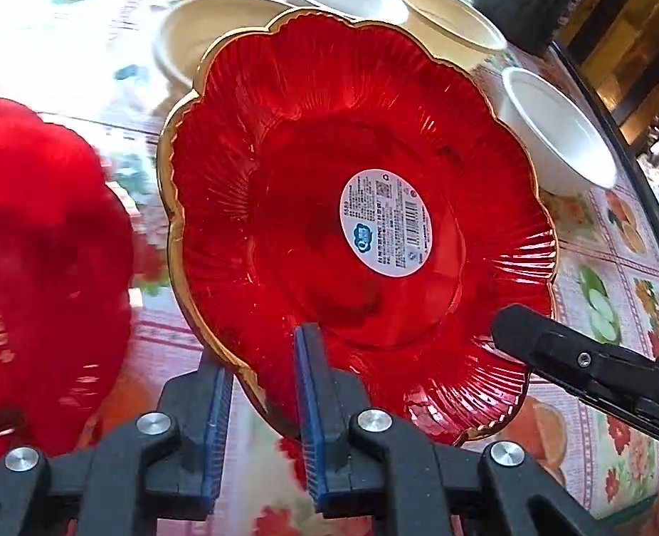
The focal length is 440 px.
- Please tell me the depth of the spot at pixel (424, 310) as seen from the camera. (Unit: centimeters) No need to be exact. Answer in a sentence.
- The camera is separated from the spot at pixel (424, 310) by 18 centimeters.
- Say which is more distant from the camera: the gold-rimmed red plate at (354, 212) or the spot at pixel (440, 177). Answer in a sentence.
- Between the gold-rimmed red plate at (354, 212) and the spot at pixel (440, 177), the one lying at greater depth is the spot at pixel (440, 177).
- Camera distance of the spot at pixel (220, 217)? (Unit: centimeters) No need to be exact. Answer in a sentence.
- Relative to the camera, the spot at pixel (220, 217) sits at a depth of 14 centimeters.
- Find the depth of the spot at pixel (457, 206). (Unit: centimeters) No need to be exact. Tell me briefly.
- The spot at pixel (457, 206) sits 20 centimeters from the camera.
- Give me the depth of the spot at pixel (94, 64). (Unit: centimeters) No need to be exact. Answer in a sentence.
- The spot at pixel (94, 64) lies at roughly 25 centimeters from the camera.
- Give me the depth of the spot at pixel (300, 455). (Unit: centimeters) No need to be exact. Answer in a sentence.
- The range from the camera to the spot at pixel (300, 455) is 18 centimeters.
